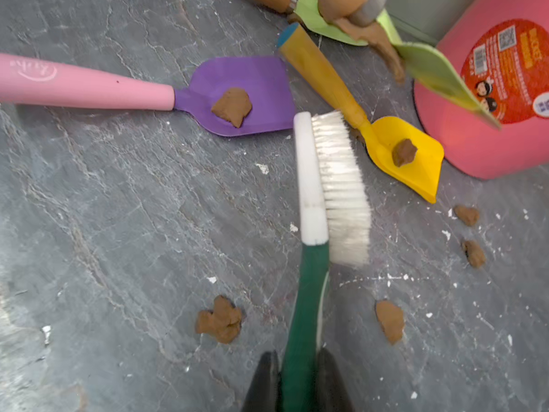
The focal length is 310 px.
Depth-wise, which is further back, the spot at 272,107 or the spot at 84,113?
the spot at 272,107
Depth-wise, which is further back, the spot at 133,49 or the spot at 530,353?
the spot at 530,353
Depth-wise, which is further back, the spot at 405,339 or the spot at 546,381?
the spot at 546,381
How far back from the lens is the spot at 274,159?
10.2 in
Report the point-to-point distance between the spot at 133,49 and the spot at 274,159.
5.3 in
